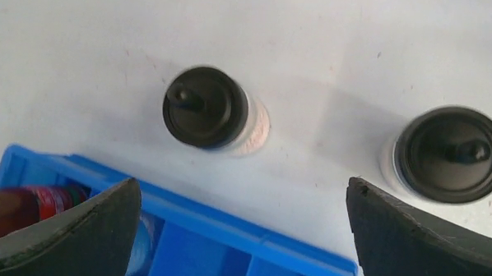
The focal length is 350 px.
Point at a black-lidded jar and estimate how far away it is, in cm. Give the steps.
Position in the image: (444, 161)
Edge pixels: (445, 107), (445, 202)
Span in pixels = 202 − 107 = 95 px
True span ≈ 5.9 cm
Depth = focal length × true span / span in pixels = 350 × 5.9 / 95 = 21.7 cm
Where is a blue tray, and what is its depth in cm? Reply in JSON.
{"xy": [226, 259], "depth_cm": 35.2}
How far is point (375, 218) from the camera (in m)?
0.115
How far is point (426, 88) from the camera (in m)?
0.324
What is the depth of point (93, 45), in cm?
42.2
